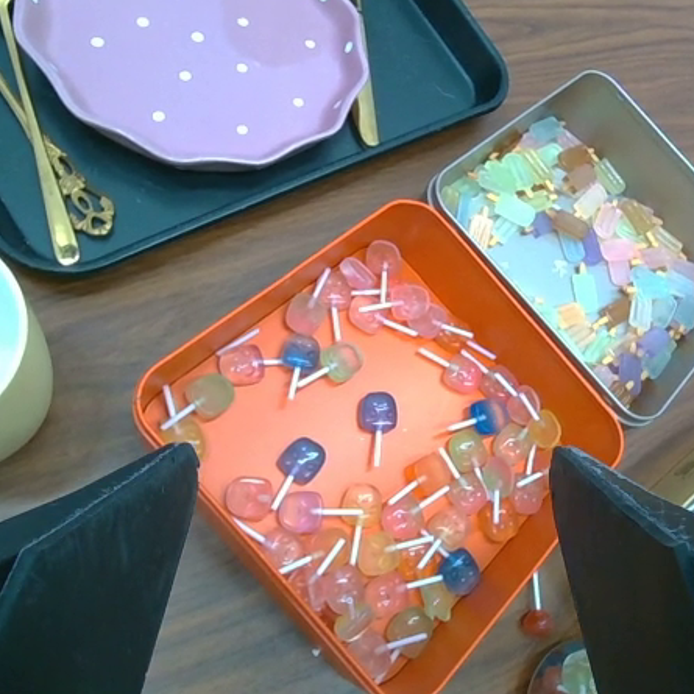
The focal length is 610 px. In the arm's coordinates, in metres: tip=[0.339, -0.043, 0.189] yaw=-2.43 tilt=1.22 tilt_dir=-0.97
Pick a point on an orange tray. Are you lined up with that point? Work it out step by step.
Orange tray: pixel (245, 439)
Going straight down, the gripper lands at: (284, 523)
Gap right in the image ≈ -0.022 m
Gap up in the image ≈ 0.042 m
Image right, in the arm's axes = (cos(yaw), sin(yaw)) = (cos(-2.43), sin(-2.43)) = (-0.757, -0.653)
Image up, in the arm's axes = (-sin(yaw), cos(yaw)) = (0.653, -0.757)
Move = gap right × image right + gap up × image up = -0.022 × (-0.757, -0.653) + 0.042 × (0.653, -0.757) = (0.044, -0.017) m
Goal = tip + move = (0.339, -0.043) + (0.044, -0.017) = (0.383, -0.060) m
Distance to move = √(0.044² + (-0.017)²) = 0.047 m
Lined up (within 0.02 m)? 0.047 ≥ 0.02, so no
